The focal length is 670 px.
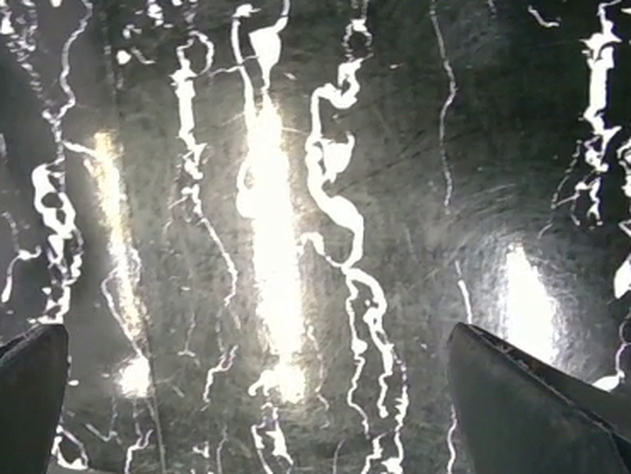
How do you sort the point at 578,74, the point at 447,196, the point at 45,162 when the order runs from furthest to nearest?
the point at 45,162 → the point at 447,196 → the point at 578,74

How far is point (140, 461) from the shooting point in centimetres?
41.2

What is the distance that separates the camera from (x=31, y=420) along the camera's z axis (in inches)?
4.84

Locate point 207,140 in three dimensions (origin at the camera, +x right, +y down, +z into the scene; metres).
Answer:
(-0.056, -0.049, 0.342)

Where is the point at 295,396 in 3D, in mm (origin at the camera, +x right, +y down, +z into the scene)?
(-11, 88, 366)

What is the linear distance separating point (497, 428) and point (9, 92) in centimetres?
34.4

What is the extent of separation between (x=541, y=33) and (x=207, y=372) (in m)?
0.243

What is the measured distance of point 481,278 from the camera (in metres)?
0.319

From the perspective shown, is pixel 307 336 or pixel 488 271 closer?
pixel 488 271

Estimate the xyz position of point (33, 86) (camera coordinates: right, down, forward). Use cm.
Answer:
(-15.8, -8.5, 36.5)

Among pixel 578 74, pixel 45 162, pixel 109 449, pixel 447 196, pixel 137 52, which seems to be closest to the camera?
pixel 578 74

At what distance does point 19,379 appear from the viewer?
0.117 m

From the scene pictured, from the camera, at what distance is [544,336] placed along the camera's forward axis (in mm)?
317

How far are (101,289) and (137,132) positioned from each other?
0.098m

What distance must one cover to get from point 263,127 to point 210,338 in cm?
12.3

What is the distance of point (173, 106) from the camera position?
1.124ft

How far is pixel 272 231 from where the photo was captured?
344mm

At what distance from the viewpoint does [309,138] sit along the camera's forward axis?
0.326 m

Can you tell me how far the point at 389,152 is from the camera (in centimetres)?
31.6

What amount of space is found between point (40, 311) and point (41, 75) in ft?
0.474

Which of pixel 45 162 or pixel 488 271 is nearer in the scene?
pixel 488 271

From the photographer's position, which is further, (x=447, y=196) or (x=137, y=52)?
(x=137, y=52)

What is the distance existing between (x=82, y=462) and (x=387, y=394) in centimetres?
21.8
